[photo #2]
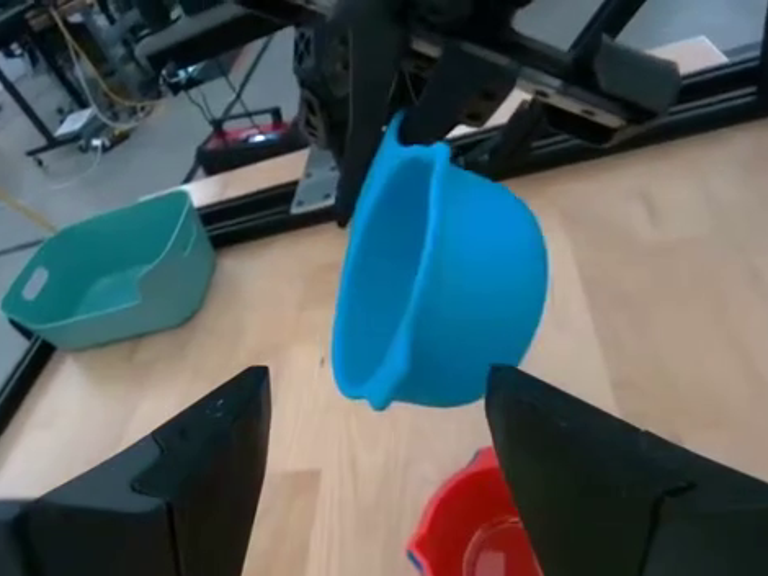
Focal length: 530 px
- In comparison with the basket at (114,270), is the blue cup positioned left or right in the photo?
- right
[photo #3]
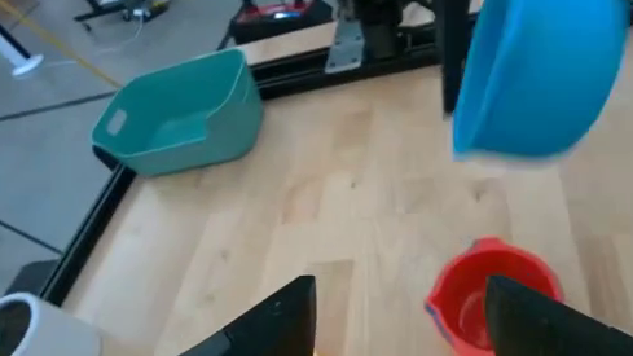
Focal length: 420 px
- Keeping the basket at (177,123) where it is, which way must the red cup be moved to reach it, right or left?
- left
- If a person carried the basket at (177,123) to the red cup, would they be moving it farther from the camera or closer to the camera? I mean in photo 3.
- closer
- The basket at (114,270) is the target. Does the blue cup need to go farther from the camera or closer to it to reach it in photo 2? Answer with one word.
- farther
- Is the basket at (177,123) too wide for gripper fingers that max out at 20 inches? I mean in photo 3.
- no
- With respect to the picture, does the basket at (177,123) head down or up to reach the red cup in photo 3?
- down
